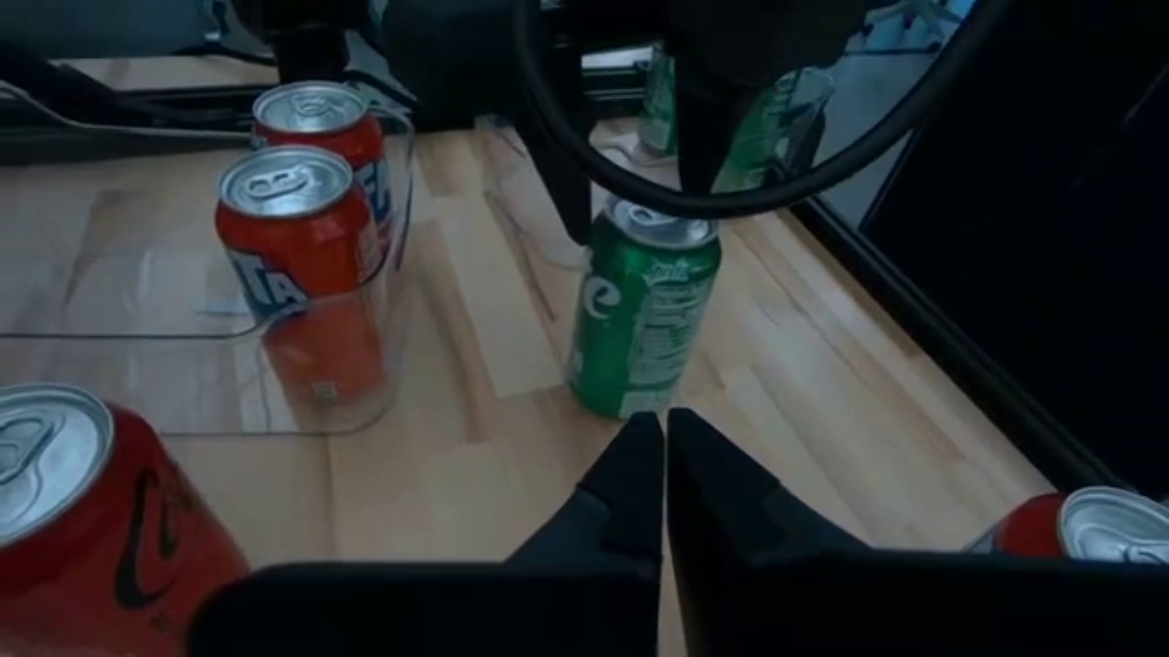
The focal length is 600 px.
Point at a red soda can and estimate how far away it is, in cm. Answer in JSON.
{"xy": [294, 225], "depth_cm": 24.5}
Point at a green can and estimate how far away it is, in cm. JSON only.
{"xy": [654, 252], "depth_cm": 25.9}
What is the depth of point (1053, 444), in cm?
35.1
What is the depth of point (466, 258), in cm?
43.1
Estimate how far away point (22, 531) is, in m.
0.152
